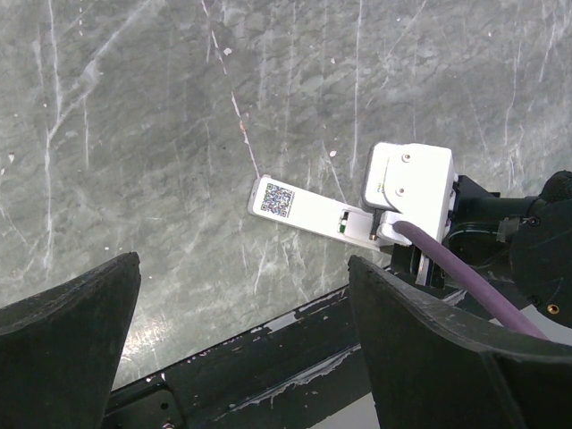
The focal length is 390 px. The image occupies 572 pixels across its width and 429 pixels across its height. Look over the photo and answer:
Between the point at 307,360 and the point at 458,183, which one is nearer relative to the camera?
the point at 458,183

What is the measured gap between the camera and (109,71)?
0.315 meters

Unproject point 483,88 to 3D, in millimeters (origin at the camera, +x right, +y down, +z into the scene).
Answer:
(236, -151, 480)

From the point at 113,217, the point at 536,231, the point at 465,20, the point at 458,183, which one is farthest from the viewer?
the point at 465,20

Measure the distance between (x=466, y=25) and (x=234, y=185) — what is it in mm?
346

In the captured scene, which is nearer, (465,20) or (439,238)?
(439,238)

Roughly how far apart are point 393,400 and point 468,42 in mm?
485

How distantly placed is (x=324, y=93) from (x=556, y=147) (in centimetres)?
34.6

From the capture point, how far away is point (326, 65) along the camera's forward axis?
0.397 meters

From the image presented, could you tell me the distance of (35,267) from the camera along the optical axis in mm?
294

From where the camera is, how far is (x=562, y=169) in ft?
1.759

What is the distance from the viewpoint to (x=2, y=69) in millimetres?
285

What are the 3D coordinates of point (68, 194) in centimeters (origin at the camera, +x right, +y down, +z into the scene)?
(-17.9, -1.7, 30.3)

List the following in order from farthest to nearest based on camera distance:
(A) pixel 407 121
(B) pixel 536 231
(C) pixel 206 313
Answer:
(A) pixel 407 121, (C) pixel 206 313, (B) pixel 536 231

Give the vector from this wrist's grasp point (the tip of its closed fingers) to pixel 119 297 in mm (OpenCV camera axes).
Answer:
(-38, 9, -24)

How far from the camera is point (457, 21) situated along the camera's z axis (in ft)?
1.521

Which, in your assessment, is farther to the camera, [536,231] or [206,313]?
[206,313]

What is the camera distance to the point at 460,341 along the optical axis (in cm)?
7.2

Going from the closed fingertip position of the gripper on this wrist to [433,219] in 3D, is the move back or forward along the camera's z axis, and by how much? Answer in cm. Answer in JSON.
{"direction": "forward", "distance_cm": 7.1}

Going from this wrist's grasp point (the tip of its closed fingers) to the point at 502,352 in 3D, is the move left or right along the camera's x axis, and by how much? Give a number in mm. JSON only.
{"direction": "right", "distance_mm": 49}

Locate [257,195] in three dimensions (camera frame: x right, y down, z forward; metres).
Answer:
(-0.026, -0.017, 0.347)

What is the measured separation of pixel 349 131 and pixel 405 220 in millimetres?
206

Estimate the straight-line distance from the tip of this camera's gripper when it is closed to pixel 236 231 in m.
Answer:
0.214

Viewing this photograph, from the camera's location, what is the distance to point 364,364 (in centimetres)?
40.9

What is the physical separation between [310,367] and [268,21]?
0.343 metres

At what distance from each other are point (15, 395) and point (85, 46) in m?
0.316

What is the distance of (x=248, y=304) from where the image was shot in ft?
1.199
